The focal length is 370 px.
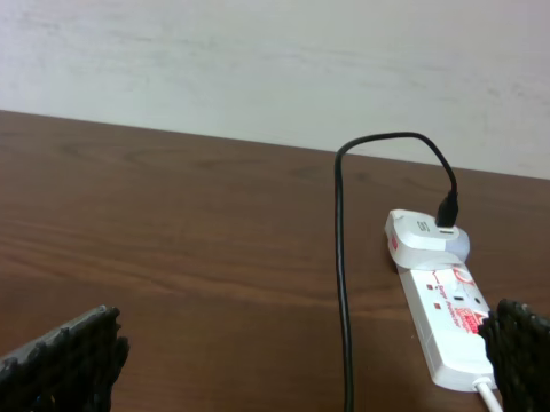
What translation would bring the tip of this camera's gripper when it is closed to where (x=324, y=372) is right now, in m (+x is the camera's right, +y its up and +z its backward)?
(0.032, -0.087, -0.174)

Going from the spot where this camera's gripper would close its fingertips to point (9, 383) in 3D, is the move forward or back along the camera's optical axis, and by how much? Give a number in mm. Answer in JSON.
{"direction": "back", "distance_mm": 30}

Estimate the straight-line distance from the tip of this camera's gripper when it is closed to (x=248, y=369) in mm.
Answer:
192

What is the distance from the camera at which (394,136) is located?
599mm

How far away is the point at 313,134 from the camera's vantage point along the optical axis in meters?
0.608

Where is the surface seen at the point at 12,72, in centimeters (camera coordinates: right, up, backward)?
(-40.5, 20.6, -59.0)

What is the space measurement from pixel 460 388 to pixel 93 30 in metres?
0.623

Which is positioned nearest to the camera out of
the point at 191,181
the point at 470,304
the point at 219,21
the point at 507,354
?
the point at 507,354

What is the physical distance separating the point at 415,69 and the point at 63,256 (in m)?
0.515

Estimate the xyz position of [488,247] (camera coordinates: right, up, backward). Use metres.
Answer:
(0.254, -0.050, -0.427)

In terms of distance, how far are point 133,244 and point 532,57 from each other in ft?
1.950

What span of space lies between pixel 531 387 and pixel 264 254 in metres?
0.306

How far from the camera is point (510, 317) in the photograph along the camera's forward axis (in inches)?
3.11

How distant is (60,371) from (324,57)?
547 millimetres

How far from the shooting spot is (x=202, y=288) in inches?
13.01

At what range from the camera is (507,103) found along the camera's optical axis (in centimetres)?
55.8

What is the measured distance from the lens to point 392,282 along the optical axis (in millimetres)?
358

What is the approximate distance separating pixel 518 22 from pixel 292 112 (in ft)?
1.130

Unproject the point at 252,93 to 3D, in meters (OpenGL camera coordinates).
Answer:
(-0.034, 0.175, -0.578)

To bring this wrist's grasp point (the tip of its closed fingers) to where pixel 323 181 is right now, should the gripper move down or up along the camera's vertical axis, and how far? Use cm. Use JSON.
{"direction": "up", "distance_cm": 6.9}

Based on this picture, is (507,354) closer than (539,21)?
Yes

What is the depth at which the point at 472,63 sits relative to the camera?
1.750 feet

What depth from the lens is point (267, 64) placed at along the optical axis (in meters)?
0.554

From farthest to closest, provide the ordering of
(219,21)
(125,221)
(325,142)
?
(325,142)
(219,21)
(125,221)

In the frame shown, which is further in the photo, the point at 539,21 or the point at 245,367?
the point at 539,21

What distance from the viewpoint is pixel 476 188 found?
559 millimetres
